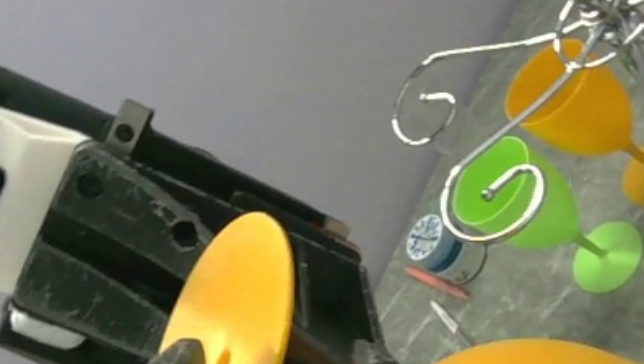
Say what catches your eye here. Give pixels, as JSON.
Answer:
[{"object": "small orange glass", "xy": [583, 109]}, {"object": "green glass", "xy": [516, 199]}]

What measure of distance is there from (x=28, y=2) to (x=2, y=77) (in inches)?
22.03

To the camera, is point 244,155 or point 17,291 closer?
point 17,291

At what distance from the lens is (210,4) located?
869 mm

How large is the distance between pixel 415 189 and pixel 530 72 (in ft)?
1.276

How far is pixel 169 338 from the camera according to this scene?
0.190m

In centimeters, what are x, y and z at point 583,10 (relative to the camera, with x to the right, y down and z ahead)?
(12.0, -7.8, 33.8)

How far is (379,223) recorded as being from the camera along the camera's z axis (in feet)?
3.254

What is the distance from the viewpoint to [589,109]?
594 mm

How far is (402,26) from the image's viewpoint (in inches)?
38.59

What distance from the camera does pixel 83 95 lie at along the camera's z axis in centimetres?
81.6

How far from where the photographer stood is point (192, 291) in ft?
0.618

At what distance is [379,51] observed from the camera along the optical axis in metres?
0.970

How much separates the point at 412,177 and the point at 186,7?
0.383 meters

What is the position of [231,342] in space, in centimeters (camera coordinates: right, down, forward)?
(-2.1, 3.6, 15.7)

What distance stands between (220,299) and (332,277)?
0.060 m

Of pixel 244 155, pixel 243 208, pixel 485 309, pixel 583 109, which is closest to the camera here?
pixel 243 208

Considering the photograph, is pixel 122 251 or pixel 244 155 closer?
pixel 122 251
